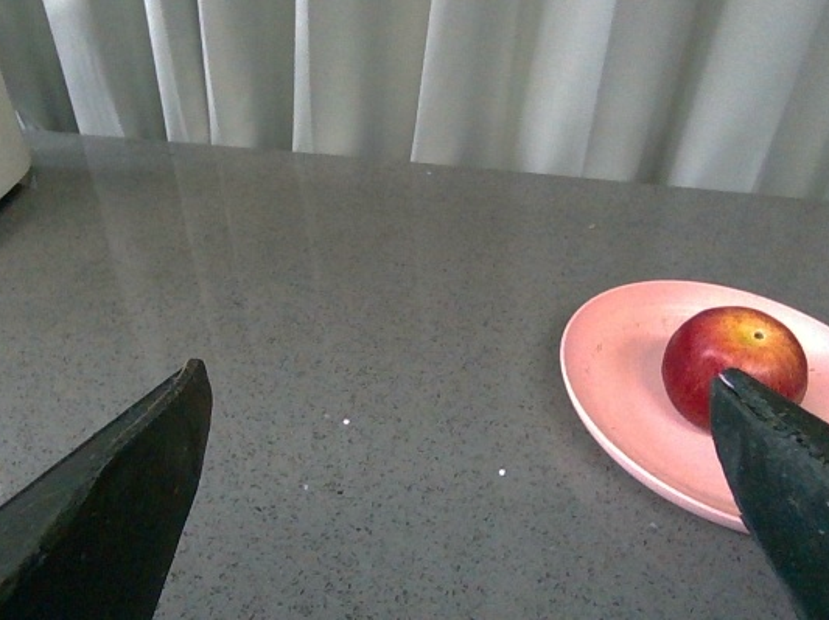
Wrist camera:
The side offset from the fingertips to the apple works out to 0.188m right.
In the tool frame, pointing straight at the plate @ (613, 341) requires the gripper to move down.
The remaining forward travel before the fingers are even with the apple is 0.224m.
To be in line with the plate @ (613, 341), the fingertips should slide 0.154m right.
